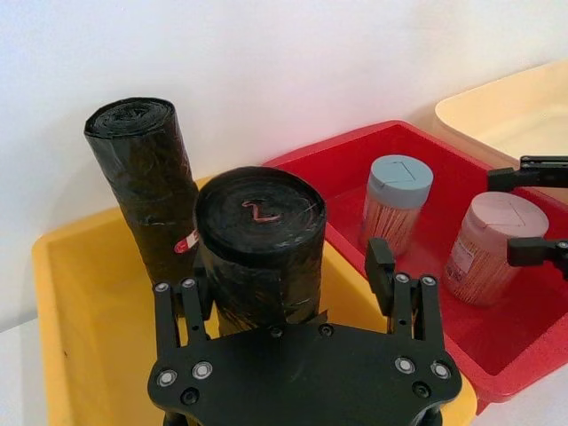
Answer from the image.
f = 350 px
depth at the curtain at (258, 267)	no curtain in this image
can see the garbage bag	yes
nearer to lens (the surface at (244, 205) / the surface at (155, 219))	the surface at (244, 205)
